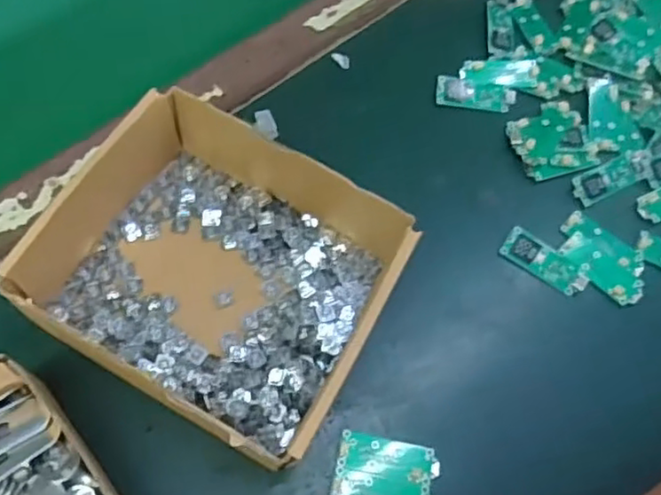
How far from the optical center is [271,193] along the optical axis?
389mm

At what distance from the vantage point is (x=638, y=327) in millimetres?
389

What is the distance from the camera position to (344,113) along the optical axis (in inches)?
16.93

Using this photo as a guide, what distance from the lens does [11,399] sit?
0.306 m

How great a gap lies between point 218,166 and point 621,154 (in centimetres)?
25.7

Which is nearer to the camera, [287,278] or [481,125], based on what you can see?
[287,278]

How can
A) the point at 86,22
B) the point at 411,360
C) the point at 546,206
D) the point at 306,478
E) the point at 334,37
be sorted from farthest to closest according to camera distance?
the point at 86,22 → the point at 334,37 → the point at 546,206 → the point at 411,360 → the point at 306,478

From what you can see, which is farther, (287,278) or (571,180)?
(571,180)

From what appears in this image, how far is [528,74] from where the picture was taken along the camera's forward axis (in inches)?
17.70

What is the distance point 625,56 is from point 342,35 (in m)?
0.194

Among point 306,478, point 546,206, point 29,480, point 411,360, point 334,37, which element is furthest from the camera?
point 334,37

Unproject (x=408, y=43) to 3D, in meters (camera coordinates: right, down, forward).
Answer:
(0.054, -0.141, 0.462)

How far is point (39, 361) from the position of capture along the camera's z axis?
33.0cm

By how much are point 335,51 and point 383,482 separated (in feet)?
0.921

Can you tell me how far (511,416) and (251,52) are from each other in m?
0.286

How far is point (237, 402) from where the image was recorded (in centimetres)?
33.5

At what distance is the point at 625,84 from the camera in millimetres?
451

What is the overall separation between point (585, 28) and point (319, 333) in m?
0.296

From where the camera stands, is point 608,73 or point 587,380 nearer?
point 587,380

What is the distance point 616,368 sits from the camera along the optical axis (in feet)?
1.266

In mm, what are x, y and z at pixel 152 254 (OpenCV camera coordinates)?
(-102, 4, 371)

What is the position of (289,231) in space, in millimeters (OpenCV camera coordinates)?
(-24, -10, 382)

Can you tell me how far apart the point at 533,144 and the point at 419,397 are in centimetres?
17.9
